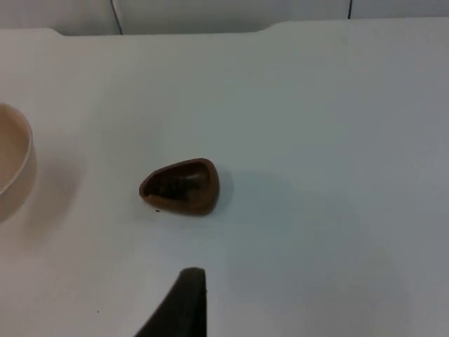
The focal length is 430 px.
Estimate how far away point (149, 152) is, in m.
0.56
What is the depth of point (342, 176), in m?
0.51
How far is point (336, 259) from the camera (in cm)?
44.0
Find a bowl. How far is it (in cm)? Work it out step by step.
Position in the image: (17, 157)
Opposite edges: (17, 110), (17, 209)
Apparent size = 209 - 110 = 99 px
True size: about 10.2 cm
Depth = focal length * true size / apparent size = 430 * 10.2 / 99 = 44.3 cm
